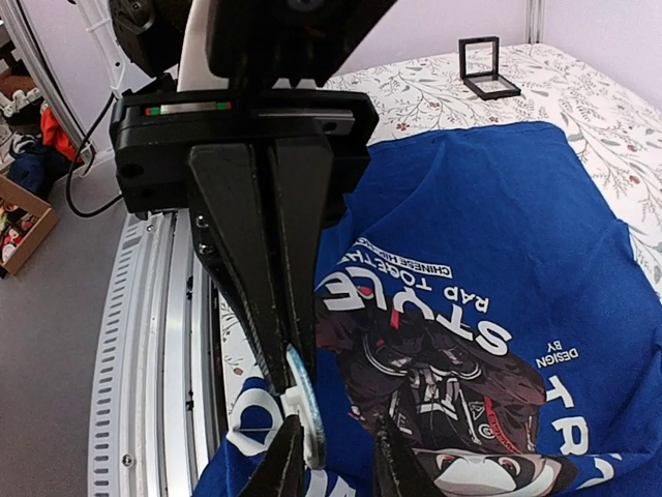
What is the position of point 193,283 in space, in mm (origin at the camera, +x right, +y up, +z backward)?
(-138, -36, -330)

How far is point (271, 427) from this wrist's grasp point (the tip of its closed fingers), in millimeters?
23

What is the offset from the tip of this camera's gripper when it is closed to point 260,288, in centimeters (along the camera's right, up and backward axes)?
(-2.2, 4.0, -0.7)

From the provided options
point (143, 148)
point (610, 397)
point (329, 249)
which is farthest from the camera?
point (329, 249)

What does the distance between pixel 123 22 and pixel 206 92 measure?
0.13 metres

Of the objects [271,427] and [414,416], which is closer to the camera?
[271,427]

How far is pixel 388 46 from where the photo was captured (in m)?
0.62

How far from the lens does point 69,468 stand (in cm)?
21.2

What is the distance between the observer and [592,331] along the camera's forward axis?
8.46 inches

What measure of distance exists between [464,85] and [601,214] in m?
0.32

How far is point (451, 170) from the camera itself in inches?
14.10

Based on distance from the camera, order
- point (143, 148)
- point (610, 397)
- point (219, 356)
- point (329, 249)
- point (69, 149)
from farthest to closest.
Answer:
point (69, 149) > point (329, 249) > point (219, 356) > point (610, 397) > point (143, 148)

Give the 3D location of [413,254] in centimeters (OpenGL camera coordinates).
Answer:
(6.9, -0.6, -29.8)

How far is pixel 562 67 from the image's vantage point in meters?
0.51

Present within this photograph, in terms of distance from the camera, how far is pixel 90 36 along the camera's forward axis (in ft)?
1.49

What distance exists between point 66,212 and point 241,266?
1.965 ft

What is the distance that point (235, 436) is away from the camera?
0.10 metres

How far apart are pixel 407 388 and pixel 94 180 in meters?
0.63

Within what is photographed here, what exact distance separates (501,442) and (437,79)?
0.53 metres

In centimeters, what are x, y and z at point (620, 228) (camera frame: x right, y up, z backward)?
(27.0, 1.7, -25.5)

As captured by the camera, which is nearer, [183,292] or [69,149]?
[183,292]

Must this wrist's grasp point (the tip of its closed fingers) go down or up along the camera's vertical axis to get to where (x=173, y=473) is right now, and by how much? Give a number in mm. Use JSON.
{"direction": "down", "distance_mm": 118}

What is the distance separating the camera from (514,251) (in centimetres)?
27.8

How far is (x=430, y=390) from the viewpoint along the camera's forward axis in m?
0.21

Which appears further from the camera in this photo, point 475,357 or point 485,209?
point 485,209

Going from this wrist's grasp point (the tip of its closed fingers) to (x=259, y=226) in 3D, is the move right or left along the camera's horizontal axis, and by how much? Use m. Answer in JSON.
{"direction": "left", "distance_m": 0.023}

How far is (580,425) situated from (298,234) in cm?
22.6
